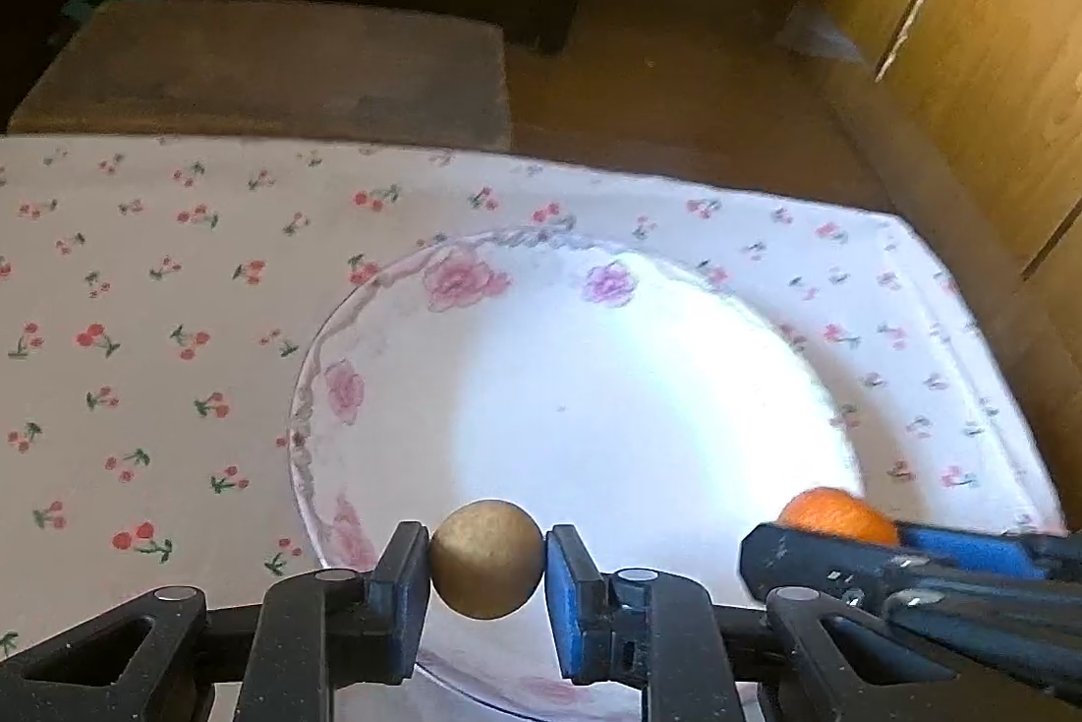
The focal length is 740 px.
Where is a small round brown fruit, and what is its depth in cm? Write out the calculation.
Location: (484, 560)
Edges: (486, 500), (486, 620)
Span in pixels = 620 − 500 = 120 px
Actual span ≈ 2.4 cm
Distance = focal length × actual span ÷ span in pixels = 740 × 2.4 ÷ 120 = 14.8 cm
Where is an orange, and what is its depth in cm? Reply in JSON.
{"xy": [836, 512], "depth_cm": 15.8}
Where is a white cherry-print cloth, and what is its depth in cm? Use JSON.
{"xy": [6, 338], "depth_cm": 23.8}
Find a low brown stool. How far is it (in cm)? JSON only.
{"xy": [271, 73], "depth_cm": 37.6}
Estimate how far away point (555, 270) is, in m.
0.280
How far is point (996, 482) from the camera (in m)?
0.278
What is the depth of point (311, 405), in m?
0.212
